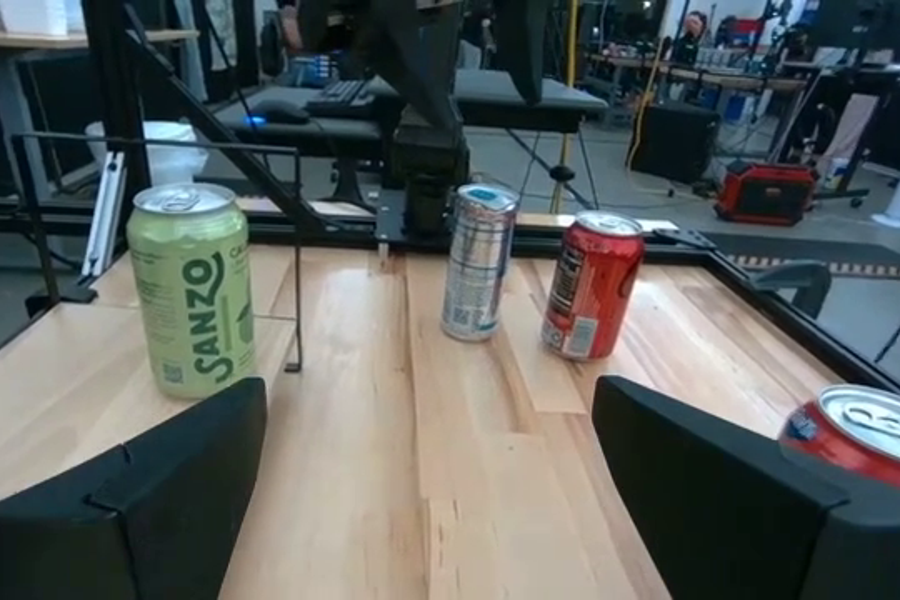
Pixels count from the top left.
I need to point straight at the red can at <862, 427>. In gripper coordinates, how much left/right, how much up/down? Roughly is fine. Go 19 cm right and 7 cm down.
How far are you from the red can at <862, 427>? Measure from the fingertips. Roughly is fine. Around 23 cm, I'd say.
